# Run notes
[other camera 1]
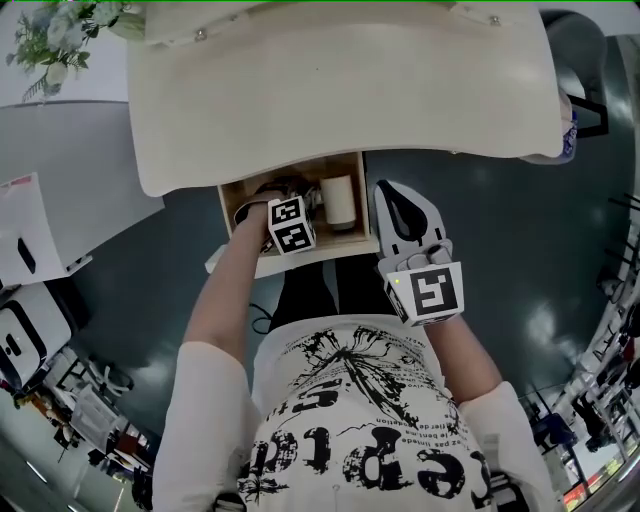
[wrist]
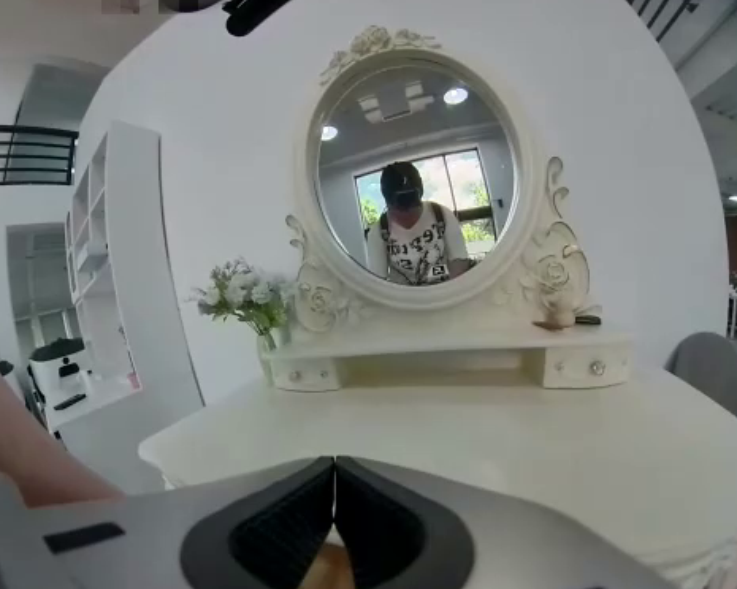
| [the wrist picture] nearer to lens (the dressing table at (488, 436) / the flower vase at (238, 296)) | the dressing table |
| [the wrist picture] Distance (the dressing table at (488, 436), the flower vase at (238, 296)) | 550mm |
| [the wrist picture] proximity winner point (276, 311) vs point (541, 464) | point (541, 464) |
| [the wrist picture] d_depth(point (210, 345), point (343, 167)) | 232mm |
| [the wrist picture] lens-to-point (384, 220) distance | 548mm |
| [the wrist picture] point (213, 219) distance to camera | 700mm |
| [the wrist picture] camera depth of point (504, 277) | 455mm |
